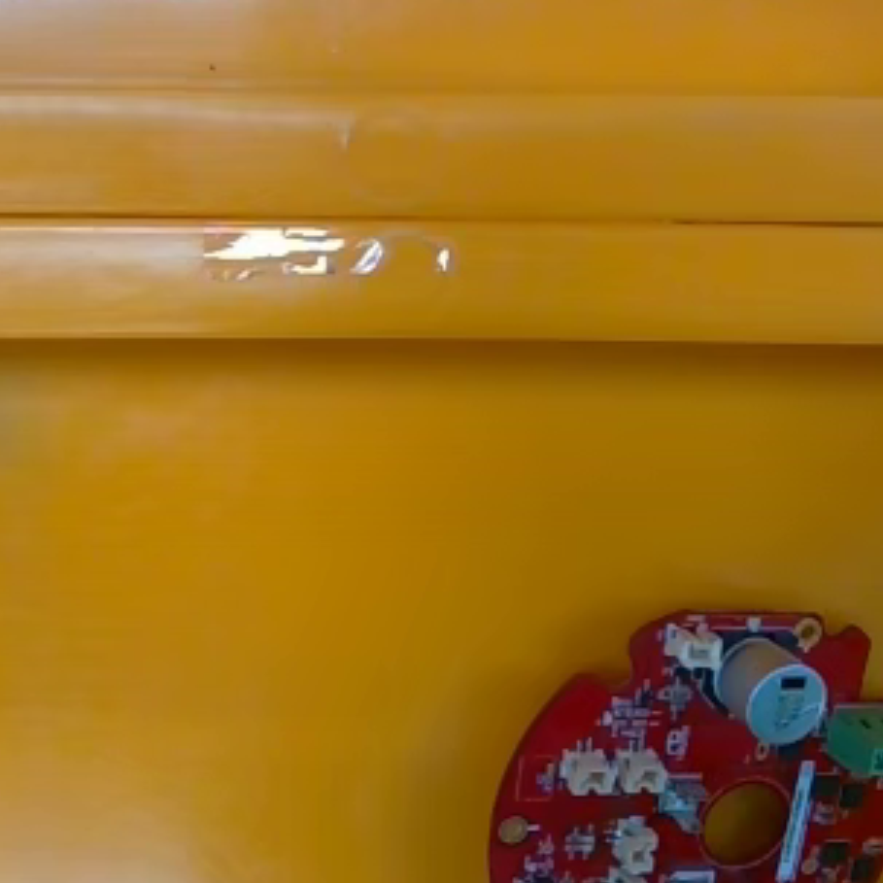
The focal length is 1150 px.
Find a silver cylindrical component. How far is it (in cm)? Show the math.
Location: (776, 695)
Edges: (733, 647), (809, 731)
Size in the image = √((809 − 733)² + (731 − 647)²) = 113 px
Actual size ≈ 2.0 cm
Distance from the camera = focal length × actual size / size in the image = 1150 × 2.0 / 113 = 20.4 cm
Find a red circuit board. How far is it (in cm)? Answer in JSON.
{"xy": [549, 858], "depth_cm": 22.6}
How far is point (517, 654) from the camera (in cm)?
23.0
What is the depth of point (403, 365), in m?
0.212
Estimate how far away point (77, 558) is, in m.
0.220
